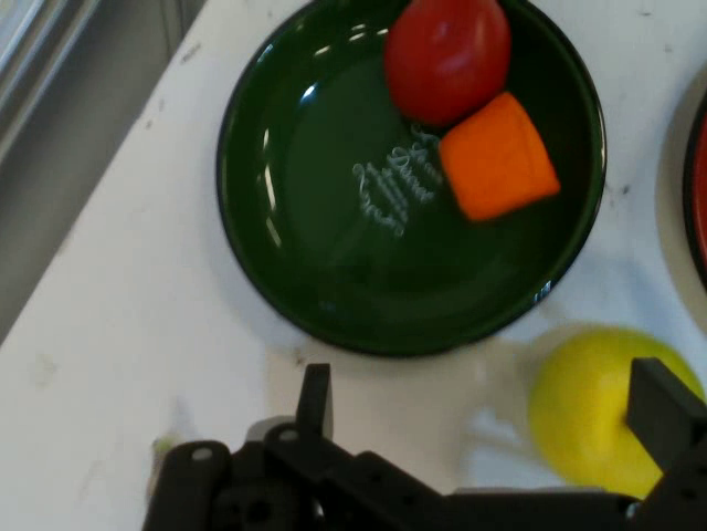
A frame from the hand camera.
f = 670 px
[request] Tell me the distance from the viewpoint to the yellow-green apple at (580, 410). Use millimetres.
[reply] 308 mm
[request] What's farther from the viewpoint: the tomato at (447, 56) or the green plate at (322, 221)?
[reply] The green plate
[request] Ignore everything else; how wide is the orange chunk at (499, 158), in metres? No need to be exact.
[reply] 0.05 m
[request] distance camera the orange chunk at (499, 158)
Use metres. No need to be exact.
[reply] 0.35 m
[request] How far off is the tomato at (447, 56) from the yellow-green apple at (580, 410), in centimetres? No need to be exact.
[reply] 19 cm
